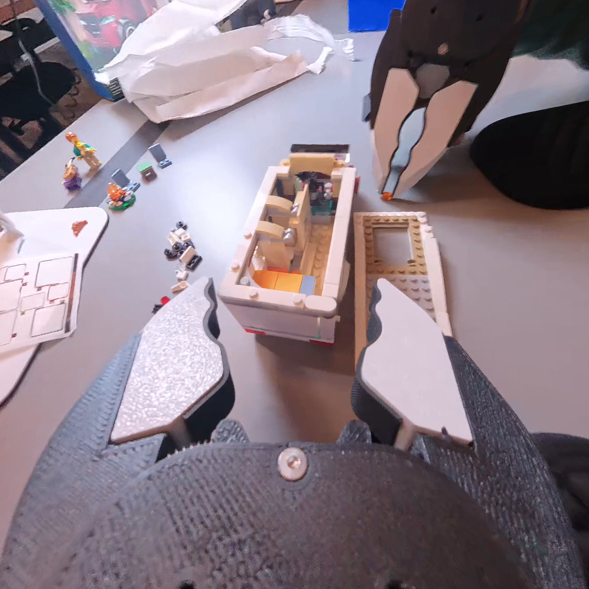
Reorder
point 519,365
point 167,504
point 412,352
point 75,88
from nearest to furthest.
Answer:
1. point 167,504
2. point 412,352
3. point 519,365
4. point 75,88

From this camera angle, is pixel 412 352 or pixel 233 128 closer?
pixel 412 352

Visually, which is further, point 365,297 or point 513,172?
point 513,172

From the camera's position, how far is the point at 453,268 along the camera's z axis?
201 mm

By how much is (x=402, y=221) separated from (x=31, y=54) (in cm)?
243.2

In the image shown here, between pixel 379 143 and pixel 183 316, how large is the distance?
8.73 inches

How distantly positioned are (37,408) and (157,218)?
195 mm

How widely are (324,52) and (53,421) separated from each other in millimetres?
609

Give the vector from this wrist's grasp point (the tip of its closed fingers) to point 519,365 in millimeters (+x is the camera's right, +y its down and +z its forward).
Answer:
(147, 55, 17)

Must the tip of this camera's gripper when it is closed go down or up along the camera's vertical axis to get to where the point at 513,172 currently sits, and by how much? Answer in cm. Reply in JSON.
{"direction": "up", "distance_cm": 10.2}

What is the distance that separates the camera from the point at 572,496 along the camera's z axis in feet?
0.38

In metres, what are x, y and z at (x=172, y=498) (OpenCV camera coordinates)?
(-0.022, 0.037, 0.045)

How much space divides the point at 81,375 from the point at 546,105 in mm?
556

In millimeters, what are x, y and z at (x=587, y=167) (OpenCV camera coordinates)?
(251, -109, 212)

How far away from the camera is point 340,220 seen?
0.493 ft

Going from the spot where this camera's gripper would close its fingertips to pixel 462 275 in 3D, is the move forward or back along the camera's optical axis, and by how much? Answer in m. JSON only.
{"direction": "forward", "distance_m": 0.053}

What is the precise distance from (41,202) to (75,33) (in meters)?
0.28

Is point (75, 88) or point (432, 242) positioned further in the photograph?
point (75, 88)

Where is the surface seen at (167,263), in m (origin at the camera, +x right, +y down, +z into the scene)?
(-0.123, -0.030, 0.240)

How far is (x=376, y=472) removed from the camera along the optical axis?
1.91 inches

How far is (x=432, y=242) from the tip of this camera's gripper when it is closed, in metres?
0.13

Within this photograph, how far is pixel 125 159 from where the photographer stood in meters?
0.34

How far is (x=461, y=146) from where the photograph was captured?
0.27 metres

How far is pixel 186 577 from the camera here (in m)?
0.04

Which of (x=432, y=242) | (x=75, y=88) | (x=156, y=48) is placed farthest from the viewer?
(x=75, y=88)

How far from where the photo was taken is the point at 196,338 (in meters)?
0.09

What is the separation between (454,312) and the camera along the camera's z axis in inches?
7.21
